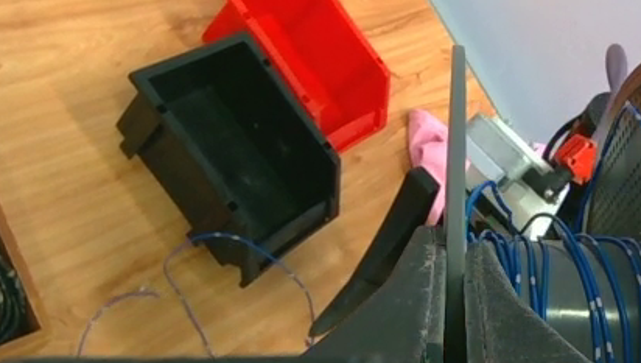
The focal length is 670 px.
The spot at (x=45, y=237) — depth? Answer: 0.53 m
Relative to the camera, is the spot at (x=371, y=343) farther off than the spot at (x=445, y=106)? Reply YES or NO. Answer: NO
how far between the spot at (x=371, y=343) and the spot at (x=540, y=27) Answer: 0.88 m
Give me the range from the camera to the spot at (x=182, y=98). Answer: 0.64 m
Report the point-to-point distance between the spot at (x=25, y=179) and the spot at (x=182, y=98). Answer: 0.15 m
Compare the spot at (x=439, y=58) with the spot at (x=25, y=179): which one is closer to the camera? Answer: the spot at (x=25, y=179)
